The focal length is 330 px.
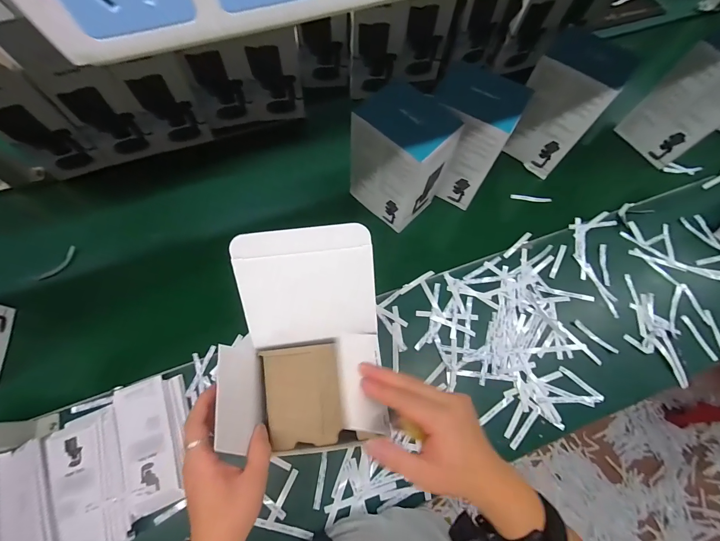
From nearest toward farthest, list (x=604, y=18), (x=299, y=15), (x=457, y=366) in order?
(x=299, y=15)
(x=457, y=366)
(x=604, y=18)

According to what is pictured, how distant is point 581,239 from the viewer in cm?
70.4

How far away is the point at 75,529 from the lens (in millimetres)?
471

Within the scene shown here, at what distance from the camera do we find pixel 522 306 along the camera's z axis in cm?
64.3

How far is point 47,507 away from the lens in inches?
18.99

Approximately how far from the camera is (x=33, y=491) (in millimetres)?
486

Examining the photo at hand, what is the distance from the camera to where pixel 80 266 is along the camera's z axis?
2.321 feet

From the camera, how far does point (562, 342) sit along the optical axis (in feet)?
2.044

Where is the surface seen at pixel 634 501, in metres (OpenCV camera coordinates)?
(0.951, 0.800, 1.131)

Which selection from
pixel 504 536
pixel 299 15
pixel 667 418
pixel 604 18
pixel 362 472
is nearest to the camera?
pixel 299 15

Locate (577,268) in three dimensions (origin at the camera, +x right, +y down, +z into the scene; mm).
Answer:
(453, -4, 680)

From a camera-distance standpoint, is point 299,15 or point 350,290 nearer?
point 299,15

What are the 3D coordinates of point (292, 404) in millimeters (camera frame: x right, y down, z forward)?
(-78, 155, 378)

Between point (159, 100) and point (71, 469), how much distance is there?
0.663 m

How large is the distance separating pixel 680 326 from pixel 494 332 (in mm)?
371

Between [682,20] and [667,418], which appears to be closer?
[682,20]

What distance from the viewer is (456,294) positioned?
65.1 centimetres

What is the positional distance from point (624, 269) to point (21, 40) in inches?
44.94

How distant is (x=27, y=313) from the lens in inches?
25.68

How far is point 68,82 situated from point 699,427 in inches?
81.89

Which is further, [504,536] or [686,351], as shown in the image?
[686,351]

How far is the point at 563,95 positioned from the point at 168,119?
802mm

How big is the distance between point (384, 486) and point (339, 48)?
2.975 feet
